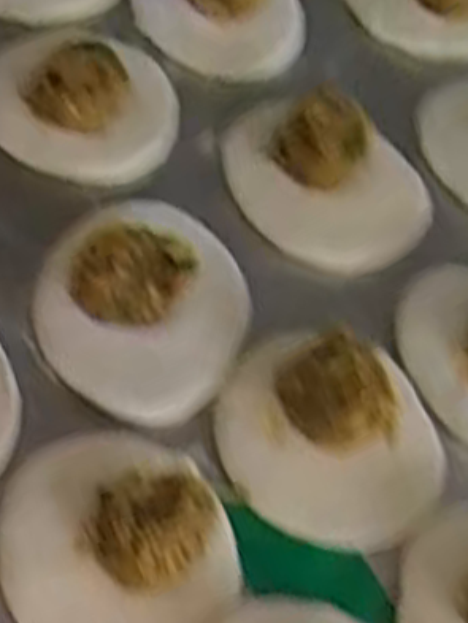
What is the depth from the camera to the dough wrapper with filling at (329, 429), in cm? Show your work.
Edge pixels: (214, 442), (440, 442)
Physical span parallel to the image plane ≈ 8.3 cm
Span in pixels = 440 - 214 = 226 px
Focal length ≈ 1130 px
Depth = focal length × physical span / span in pixels = 1130 × 8.3 / 226 = 41.5 cm
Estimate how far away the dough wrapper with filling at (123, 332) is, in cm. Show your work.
Edge pixels: (141, 199), (141, 427)
Physical span parallel to the image plane ≈ 8.9 cm
Span in pixels = 427 - 199 = 228 px
Depth = focal length × physical span / span in pixels = 1130 × 8.9 / 228 = 44.1 cm
